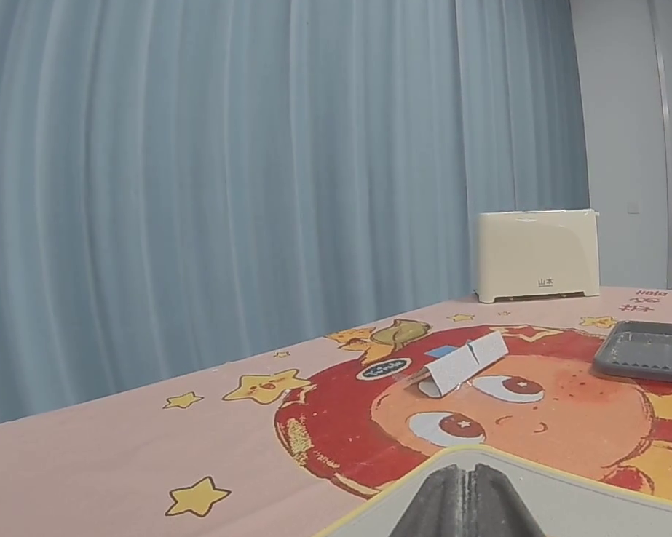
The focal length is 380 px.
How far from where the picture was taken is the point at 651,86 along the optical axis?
1.913 metres

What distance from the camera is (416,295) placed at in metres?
1.375

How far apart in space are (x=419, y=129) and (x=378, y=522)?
1.380 meters

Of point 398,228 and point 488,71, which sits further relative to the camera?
point 488,71

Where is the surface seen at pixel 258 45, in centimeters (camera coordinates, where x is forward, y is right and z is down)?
(99.0, -24.3, -60.6)

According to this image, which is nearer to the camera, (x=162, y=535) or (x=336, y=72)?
(x=162, y=535)

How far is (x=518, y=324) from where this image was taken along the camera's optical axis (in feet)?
1.539

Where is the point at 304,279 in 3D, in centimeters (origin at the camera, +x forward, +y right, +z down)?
(107.0, -8.7, 3.1)

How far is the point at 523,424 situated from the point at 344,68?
1.185 metres

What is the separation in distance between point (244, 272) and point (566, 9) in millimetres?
3116

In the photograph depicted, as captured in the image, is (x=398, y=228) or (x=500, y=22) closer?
(x=398, y=228)

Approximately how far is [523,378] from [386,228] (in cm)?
102.3

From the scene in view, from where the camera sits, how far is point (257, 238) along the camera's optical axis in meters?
1.032

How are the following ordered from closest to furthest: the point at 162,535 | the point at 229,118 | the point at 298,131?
the point at 162,535 → the point at 229,118 → the point at 298,131

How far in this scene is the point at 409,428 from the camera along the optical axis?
0.835 ft

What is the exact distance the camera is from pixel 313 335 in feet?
3.631

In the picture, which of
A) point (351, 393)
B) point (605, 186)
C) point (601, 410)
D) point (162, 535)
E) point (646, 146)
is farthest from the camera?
point (605, 186)

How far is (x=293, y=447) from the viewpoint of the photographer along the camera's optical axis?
0.252 meters

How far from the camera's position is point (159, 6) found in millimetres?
820

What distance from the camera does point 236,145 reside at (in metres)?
0.978

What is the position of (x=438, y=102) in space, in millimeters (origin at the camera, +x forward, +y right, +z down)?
(1408, 380, -672)

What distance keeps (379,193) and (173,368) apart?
2.684 ft

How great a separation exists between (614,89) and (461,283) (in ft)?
7.086
